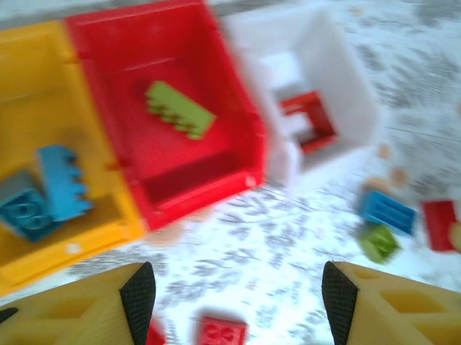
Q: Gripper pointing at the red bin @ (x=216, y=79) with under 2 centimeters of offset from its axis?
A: no
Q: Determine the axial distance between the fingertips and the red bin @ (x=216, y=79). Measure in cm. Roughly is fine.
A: 21 centimeters
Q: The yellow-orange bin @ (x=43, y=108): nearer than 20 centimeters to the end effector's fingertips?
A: no
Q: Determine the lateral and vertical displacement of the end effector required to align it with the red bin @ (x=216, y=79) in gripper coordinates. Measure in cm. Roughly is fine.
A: left: 2 centimeters; up: 4 centimeters
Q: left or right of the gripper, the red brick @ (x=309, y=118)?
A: right
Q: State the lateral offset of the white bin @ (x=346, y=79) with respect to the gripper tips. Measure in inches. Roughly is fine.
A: right: 5 inches
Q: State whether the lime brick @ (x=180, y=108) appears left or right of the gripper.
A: left
